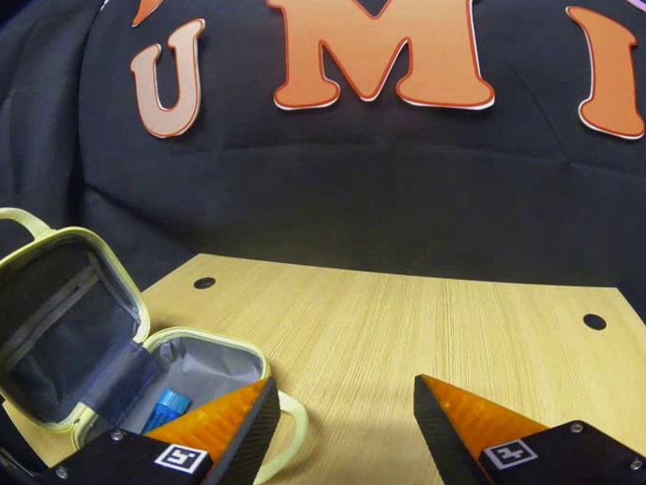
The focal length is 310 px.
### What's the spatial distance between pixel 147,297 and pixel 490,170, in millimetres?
Approximately 768 millimetres

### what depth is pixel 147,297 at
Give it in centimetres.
Approximately 61.4 centimetres

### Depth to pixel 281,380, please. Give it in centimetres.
Approximately 38.8 centimetres

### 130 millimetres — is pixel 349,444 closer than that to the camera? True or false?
False

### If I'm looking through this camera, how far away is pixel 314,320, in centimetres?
Approximately 51.3 centimetres

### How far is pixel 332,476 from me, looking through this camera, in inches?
Approximately 9.3 inches

